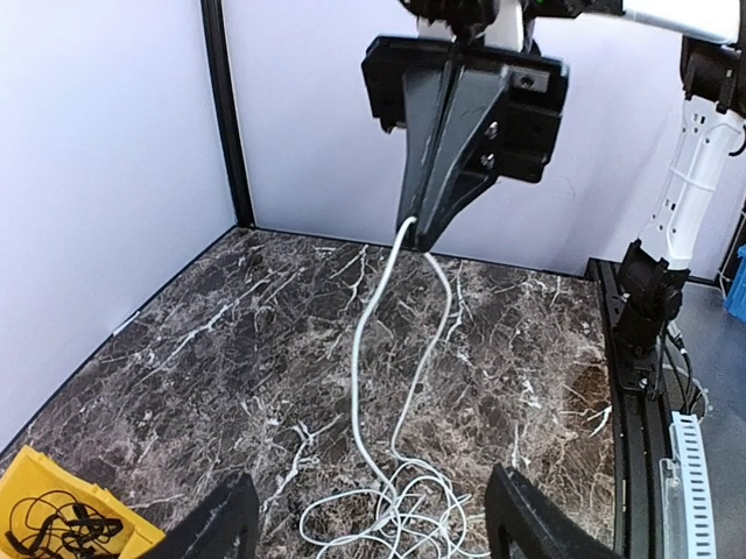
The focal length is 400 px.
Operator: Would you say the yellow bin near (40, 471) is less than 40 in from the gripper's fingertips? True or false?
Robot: True
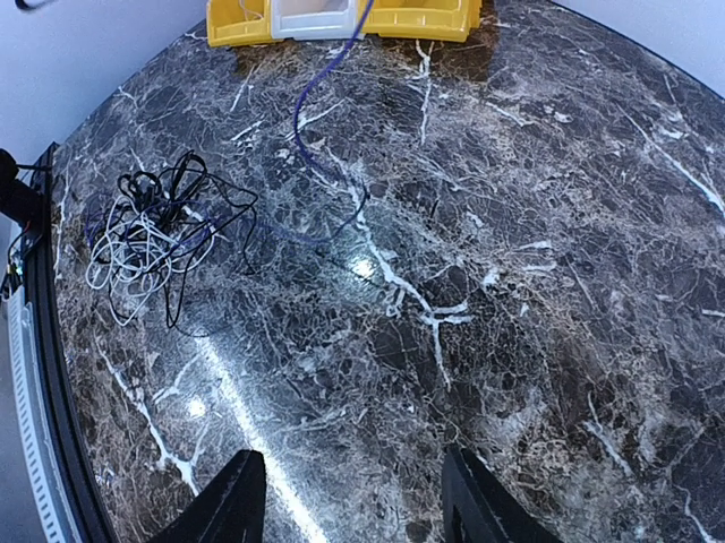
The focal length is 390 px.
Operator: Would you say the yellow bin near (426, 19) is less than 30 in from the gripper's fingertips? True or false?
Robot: True
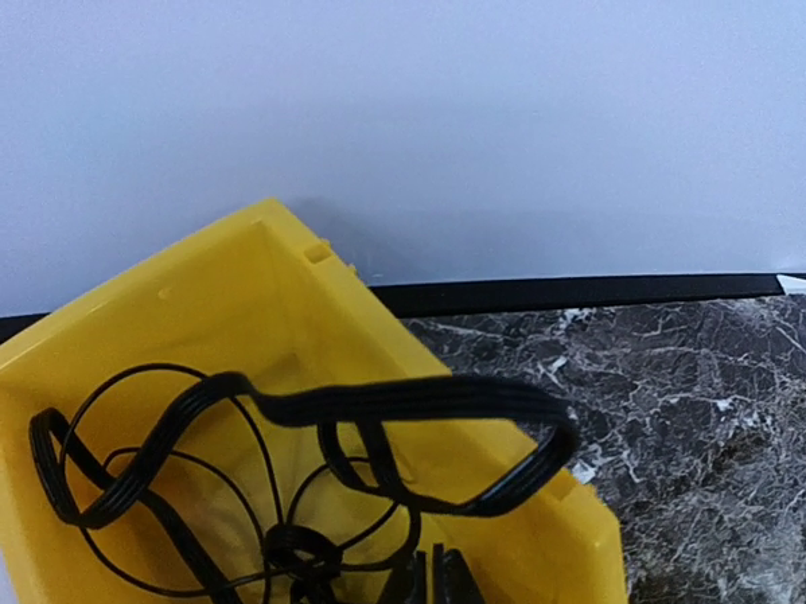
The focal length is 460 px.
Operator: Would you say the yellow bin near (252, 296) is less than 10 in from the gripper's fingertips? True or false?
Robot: True
